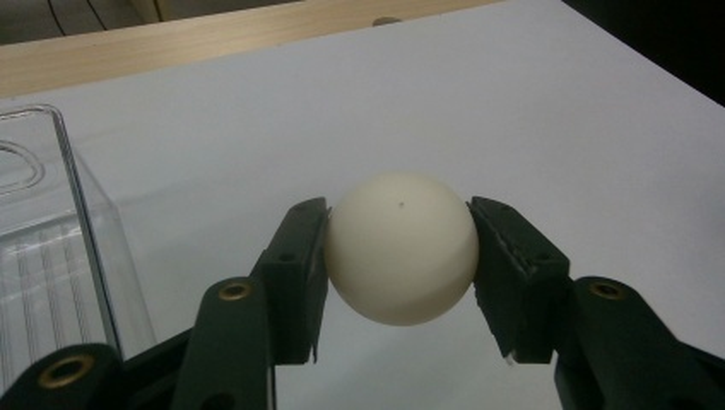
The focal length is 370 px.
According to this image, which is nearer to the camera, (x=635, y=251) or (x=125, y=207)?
(x=125, y=207)

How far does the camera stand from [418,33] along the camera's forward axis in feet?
1.257

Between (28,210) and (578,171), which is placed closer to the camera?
(28,210)

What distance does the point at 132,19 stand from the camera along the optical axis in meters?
1.191

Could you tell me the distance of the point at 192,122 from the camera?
0.265m

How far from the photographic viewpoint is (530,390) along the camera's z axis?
0.197 m

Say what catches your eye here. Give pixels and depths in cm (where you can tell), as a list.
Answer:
- ball (402, 248)
- clear bin (58, 263)
- white sheet (529, 110): 33.9 cm

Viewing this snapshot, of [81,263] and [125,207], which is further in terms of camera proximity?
[125,207]

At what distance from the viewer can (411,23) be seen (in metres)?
0.393

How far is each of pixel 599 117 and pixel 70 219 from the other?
429 millimetres

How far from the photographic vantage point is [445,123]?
0.309 m

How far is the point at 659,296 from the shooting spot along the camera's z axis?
24.5 cm

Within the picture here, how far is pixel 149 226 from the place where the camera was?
215 mm

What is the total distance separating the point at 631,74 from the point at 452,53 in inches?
8.36

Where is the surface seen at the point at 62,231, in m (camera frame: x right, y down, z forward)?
(-0.167, 0.015, 0.205)

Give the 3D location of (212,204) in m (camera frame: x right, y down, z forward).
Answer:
(-0.092, 0.000, 0.230)

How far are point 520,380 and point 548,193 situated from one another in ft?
0.473

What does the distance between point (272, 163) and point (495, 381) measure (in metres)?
0.191
